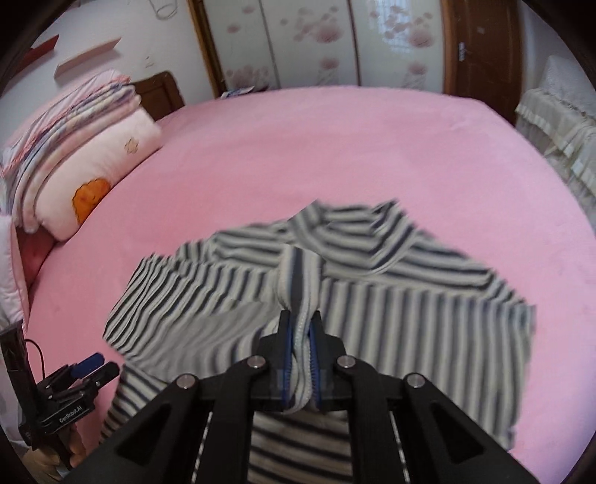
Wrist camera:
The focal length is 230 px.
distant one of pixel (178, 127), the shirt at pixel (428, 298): Pixel (178, 127)
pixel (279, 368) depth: 3 in
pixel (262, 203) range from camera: 14 in
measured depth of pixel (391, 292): 8 in
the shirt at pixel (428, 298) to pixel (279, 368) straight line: 7 in
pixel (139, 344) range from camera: 9 in
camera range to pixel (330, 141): 19 in
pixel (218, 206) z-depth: 15 in
